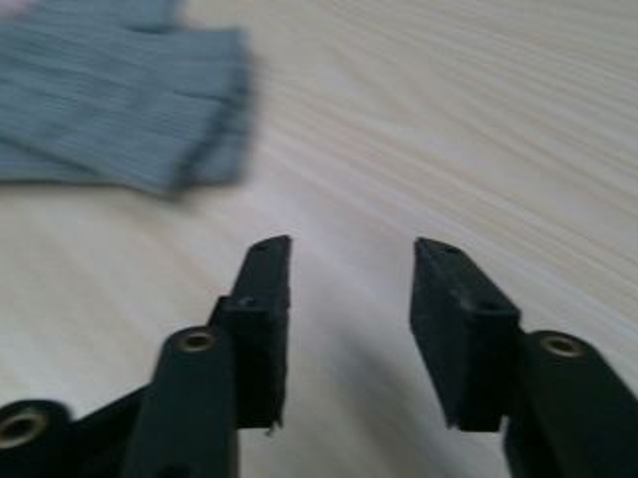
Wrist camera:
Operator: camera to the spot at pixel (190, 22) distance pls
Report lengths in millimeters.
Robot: Approximately 226 millimeters
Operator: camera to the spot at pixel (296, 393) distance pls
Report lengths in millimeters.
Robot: Approximately 125 millimeters
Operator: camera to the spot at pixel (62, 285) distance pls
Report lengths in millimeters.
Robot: Approximately 145 millimeters
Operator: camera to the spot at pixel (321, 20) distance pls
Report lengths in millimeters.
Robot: Approximately 223 millimeters
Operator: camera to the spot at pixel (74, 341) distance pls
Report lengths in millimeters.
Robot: Approximately 134 millimeters
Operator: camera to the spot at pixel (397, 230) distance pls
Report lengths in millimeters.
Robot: Approximately 154 millimeters
